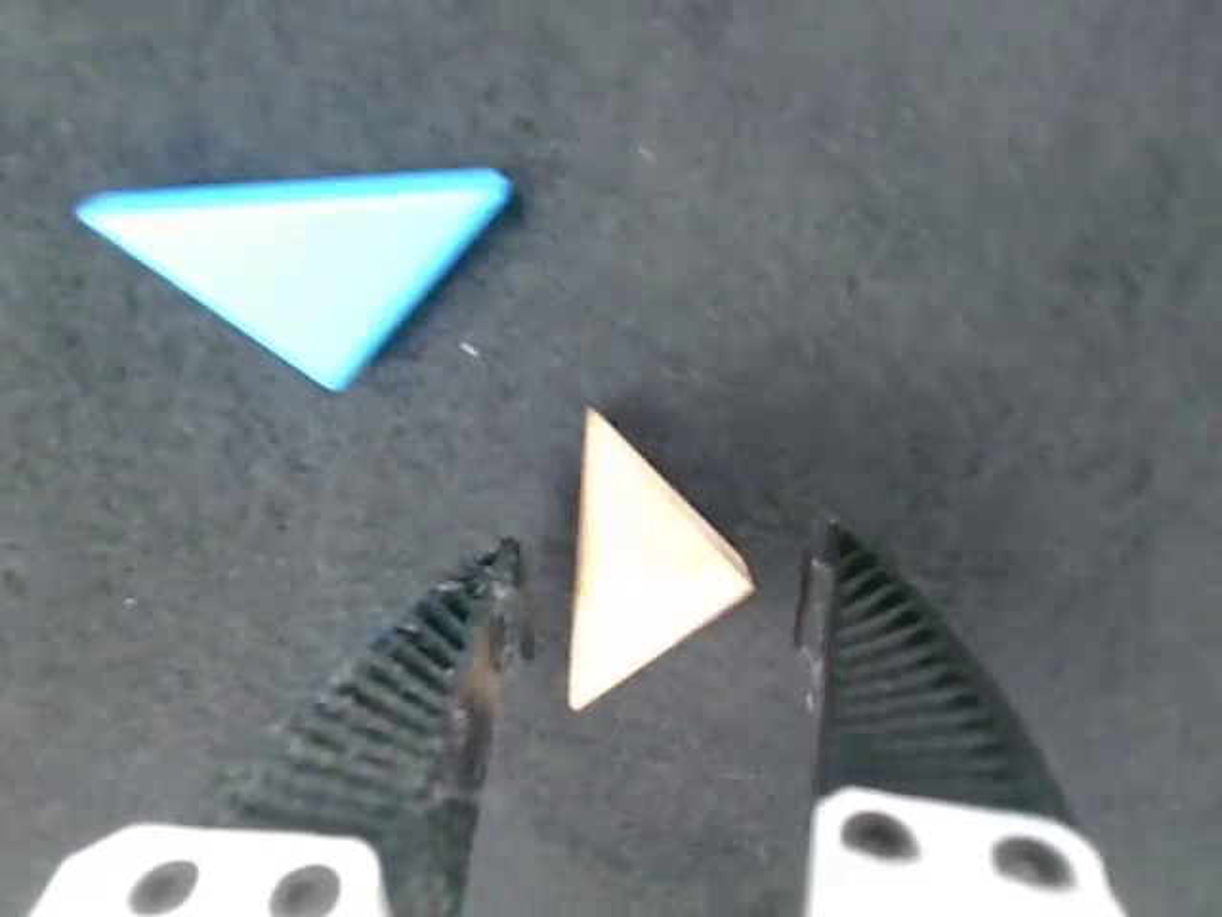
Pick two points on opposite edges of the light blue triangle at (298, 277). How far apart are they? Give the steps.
Real size ≈ 2.4 cm
Edge pixels: (292, 180), (305, 375)
Apparent size = √((305 − 292)² + (375 − 180)²) = 195 px
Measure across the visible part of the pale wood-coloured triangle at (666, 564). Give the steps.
Real size ≈ 2.5 cm
Edge pixels: (577, 559), (748, 570)
Apparent size = √((748 − 577)² + (570 − 559)²) = 171 px
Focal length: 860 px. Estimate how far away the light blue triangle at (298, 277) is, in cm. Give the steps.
Depth = focal length × real size ÷ apparent size = 860 × 2.4 ÷ 195 = 10.6 cm
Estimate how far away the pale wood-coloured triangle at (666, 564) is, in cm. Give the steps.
Depth = focal length × real size ÷ apparent size = 860 × 2.5 ÷ 171 = 12.6 cm
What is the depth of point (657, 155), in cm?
11.0
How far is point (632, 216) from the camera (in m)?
0.11
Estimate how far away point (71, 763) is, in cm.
14.6
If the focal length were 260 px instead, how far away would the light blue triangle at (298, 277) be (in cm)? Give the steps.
Depth = focal length × real size ÷ apparent size = 260 × 2.4 ÷ 195 = 3.2 cm
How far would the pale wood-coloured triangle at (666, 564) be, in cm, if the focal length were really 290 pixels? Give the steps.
Depth = focal length × real size ÷ apparent size = 290 × 2.5 ÷ 171 = 4.2 cm
